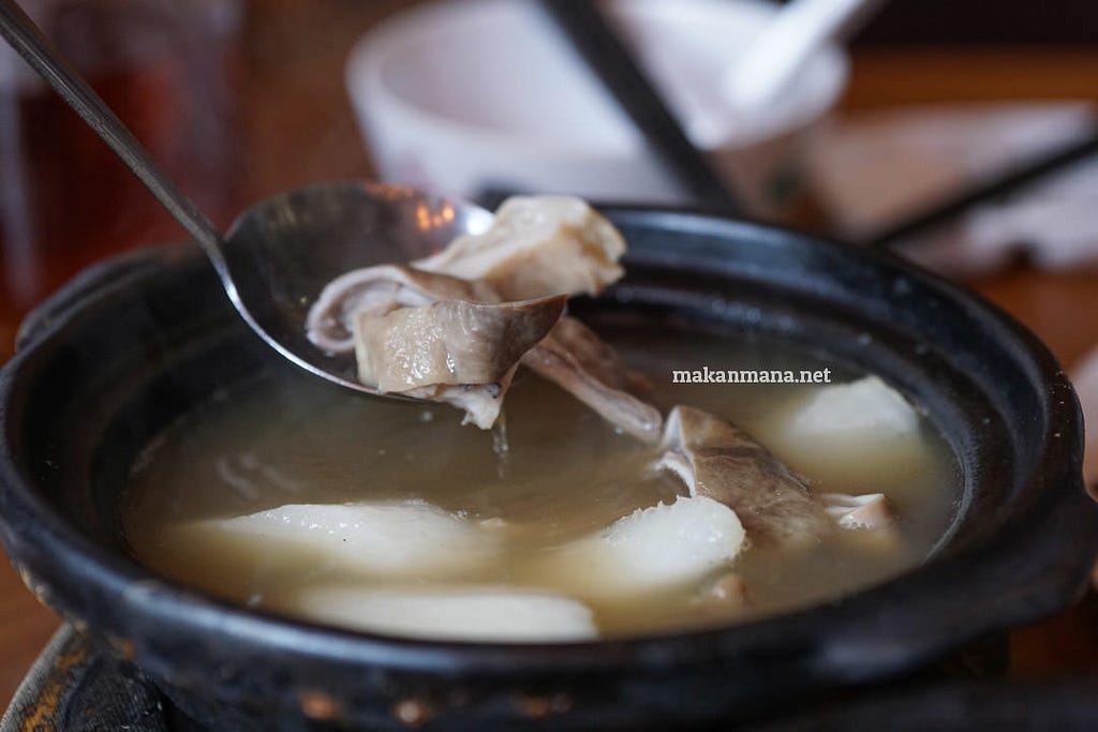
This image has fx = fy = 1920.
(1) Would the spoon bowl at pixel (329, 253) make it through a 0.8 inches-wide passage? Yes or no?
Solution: no
